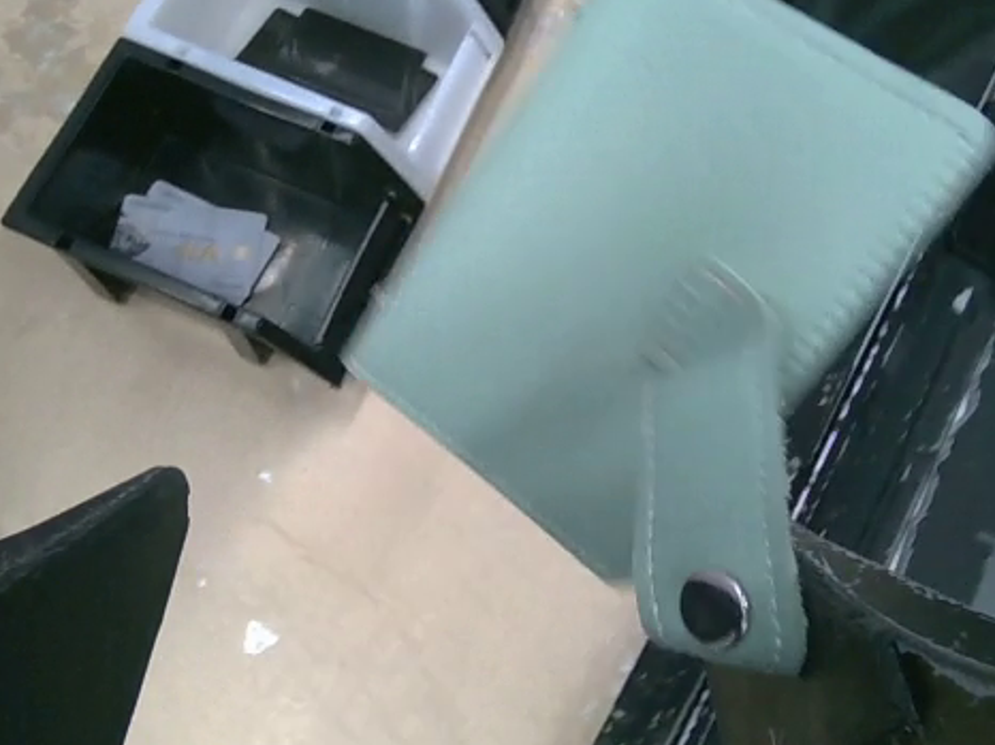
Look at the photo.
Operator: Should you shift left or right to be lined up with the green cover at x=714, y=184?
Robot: right
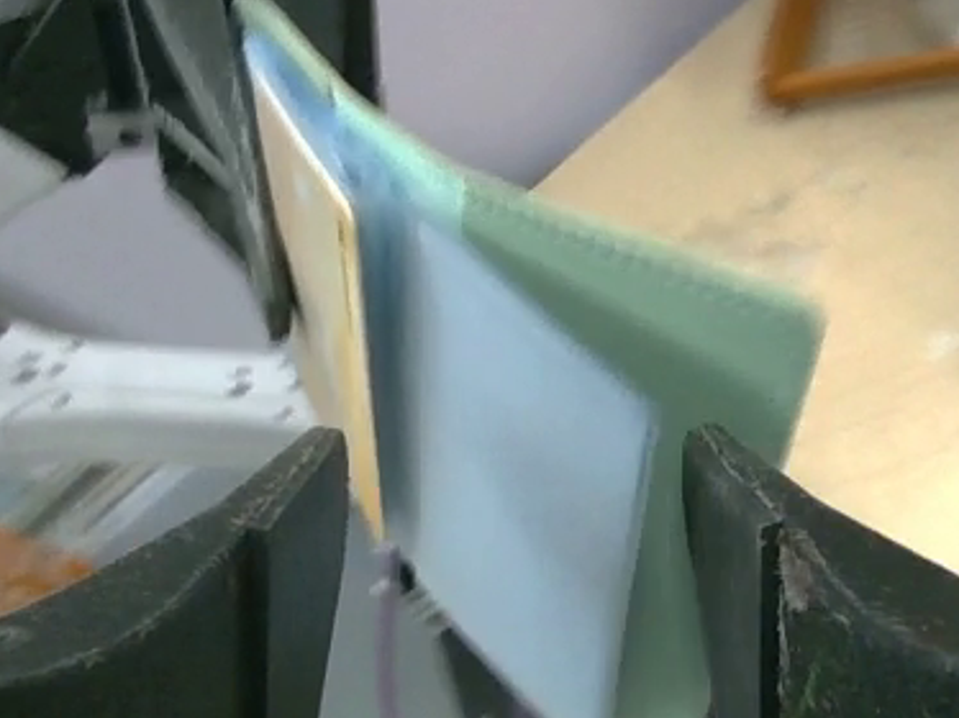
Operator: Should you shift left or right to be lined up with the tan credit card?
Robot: left
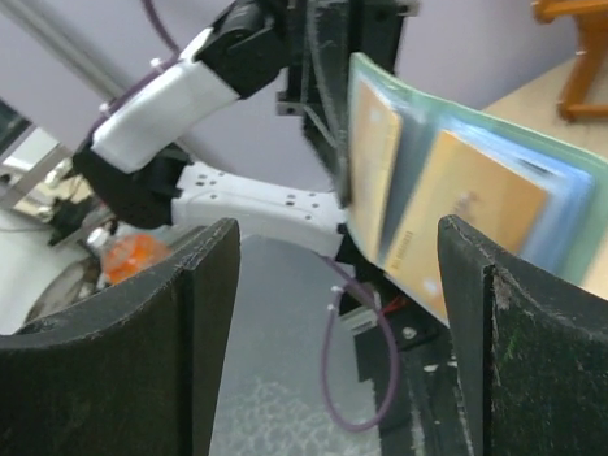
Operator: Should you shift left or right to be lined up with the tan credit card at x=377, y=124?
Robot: right
